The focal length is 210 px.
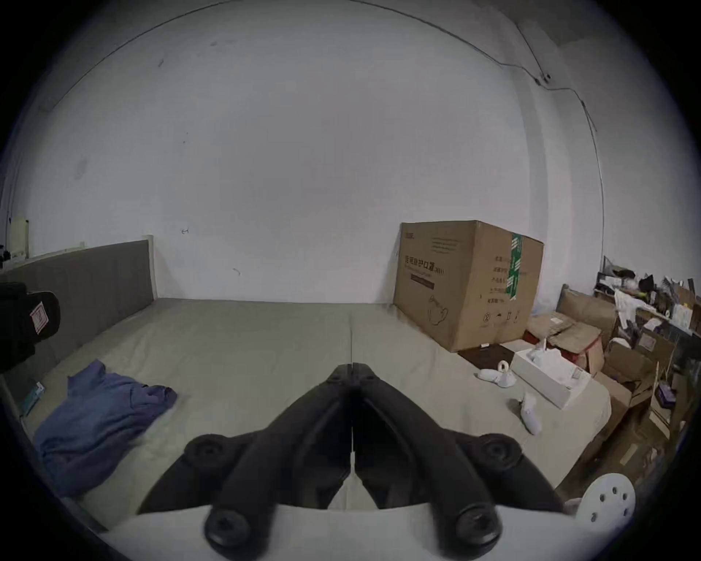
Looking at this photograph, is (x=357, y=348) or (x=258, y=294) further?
(x=258, y=294)

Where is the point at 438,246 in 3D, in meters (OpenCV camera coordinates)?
(0.372, -0.145, 0.821)

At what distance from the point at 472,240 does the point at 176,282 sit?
1.486 m

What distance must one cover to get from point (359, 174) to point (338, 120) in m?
0.345

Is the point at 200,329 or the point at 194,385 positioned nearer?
the point at 194,385

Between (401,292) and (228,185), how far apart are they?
3.683 feet

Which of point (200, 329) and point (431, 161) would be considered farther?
point (431, 161)

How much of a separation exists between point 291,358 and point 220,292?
716mm

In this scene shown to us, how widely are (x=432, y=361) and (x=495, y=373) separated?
0.215 metres

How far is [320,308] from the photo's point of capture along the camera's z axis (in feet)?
3.482

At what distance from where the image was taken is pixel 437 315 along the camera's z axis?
0.811 metres

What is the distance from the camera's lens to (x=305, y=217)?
1.038 m

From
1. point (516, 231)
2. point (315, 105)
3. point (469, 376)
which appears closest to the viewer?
point (469, 376)

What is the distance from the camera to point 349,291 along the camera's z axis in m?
1.182

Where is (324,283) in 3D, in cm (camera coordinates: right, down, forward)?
(-14.4, 1.3, 113.9)

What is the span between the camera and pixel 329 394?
0.259 ft

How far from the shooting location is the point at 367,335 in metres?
0.804

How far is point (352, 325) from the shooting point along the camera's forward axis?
0.880m

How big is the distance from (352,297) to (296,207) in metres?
0.586

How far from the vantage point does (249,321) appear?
2.656 feet

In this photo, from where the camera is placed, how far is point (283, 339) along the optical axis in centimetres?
70.4

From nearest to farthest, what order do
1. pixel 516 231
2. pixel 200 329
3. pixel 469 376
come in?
pixel 469 376 → pixel 200 329 → pixel 516 231

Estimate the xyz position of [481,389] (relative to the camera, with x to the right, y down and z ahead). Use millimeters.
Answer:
(377, 315, 470)
